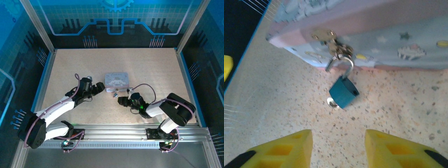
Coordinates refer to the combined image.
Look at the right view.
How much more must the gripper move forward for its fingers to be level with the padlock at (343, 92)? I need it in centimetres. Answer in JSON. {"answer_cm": 4.2}
